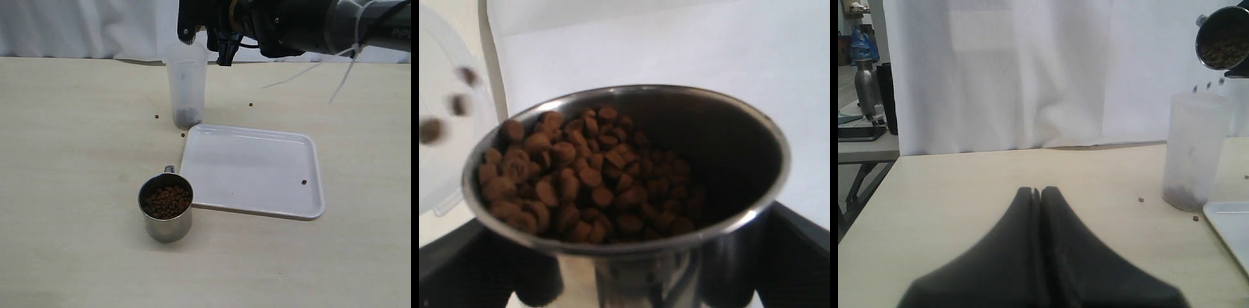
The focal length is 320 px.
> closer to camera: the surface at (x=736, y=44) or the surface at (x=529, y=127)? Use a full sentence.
Comparing how far the surface at (x=736, y=44) and the surface at (x=529, y=127) are from the camera, the nearer is the surface at (x=529, y=127).
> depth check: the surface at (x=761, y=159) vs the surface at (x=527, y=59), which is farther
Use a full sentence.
Looking at the surface at (x=761, y=159) and the surface at (x=527, y=59), the one further back is the surface at (x=527, y=59).
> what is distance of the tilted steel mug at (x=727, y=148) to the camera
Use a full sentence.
The estimated depth of the tilted steel mug at (x=727, y=148) from the camera is 4.7 inches.
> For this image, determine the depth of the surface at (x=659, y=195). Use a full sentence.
Relative to the camera, the surface at (x=659, y=195) sits at a depth of 4.3 inches.
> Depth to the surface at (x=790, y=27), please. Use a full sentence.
From where the picture was taken, the surface at (x=790, y=27) is about 10.7 inches away.
